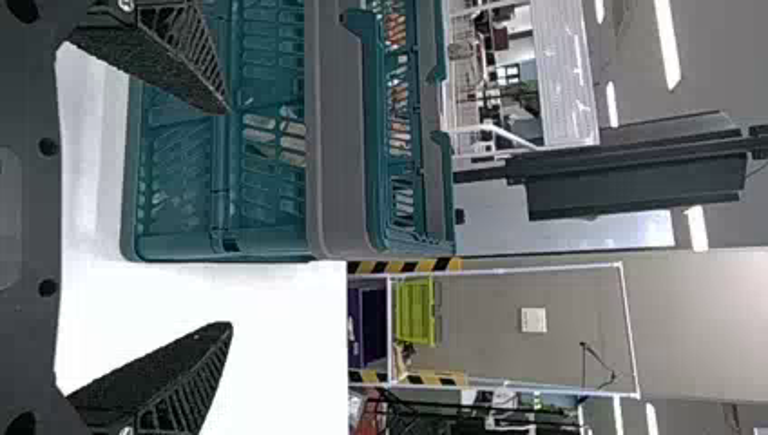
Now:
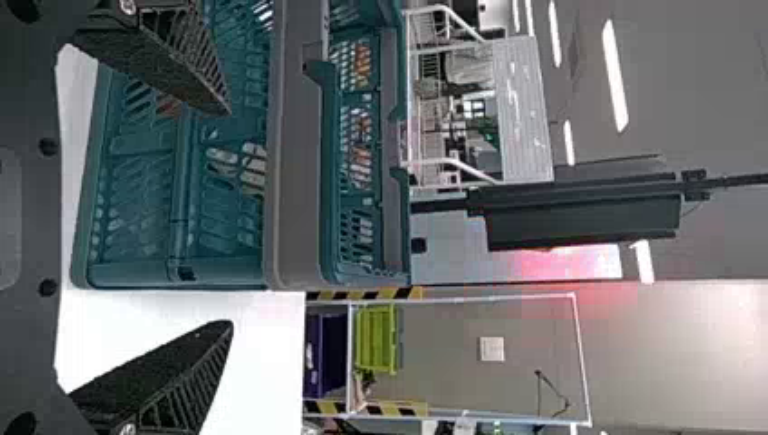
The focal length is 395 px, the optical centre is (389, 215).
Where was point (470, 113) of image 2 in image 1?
[504, 79]
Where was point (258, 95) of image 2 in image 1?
[292, 55]
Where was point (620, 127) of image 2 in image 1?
[671, 85]
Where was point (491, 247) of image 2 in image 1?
[533, 216]
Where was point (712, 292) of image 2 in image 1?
out of view
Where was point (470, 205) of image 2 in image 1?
[510, 173]
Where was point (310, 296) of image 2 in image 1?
[350, 269]
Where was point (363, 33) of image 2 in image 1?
out of view
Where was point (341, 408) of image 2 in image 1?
[383, 378]
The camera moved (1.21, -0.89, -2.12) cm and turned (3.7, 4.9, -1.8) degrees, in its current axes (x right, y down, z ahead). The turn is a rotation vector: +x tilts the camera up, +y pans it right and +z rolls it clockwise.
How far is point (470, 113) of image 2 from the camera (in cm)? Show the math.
Same point in image 1: (504, 79)
Lens distortion: small
Without the rotation = (504, 79) rotated by (-3.7, -4.9, 1.8) degrees = (470, 112)
Shift in y = 112 - 113 = -1 px, too small to triangulate
Depth by eye: about 881.3 cm
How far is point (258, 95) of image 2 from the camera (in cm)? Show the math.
Same point in image 1: (292, 55)
Lens distortion: small
Without the rotation = (292, 55) rotated by (-3.7, -4.9, 1.8) degrees = (263, 77)
Shift in y = 77 - 95 = -18 px
Pixels from centre = 77 - 215 = -138 px
Depth = (focal length * move down - pixels from centre * move ahead) / shift = (395 * (-0.89) - (-138) * (-2.12)) / (-18) = (-351.55 - 292.56) / (-18) = -644.11 / (-18) = 35.8 cm
